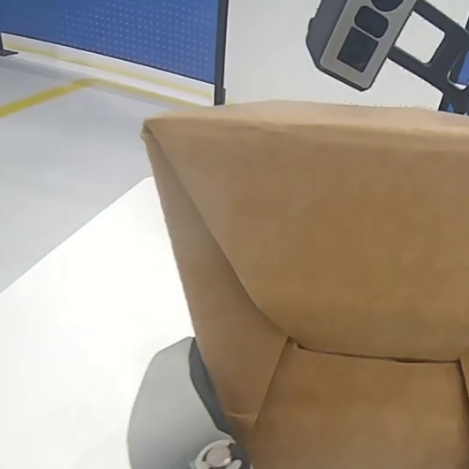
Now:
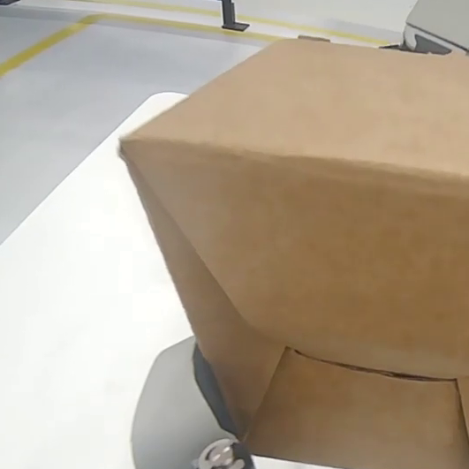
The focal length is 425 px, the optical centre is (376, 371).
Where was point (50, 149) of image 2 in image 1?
[28, 198]
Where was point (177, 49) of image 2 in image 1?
hidden
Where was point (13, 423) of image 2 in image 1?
out of view
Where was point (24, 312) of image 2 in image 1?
[6, 370]
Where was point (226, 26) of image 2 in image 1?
[216, 107]
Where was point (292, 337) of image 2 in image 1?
moved
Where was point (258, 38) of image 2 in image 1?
hidden
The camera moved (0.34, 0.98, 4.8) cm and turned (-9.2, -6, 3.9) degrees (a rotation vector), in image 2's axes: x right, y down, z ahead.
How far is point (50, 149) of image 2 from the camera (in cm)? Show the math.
In image 1: (28, 198)
Lens distortion: too large to triangulate
Depth ≈ 150.0 cm
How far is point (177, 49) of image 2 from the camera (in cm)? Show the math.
In image 1: hidden, so can't triangulate
Depth ≈ 222.7 cm
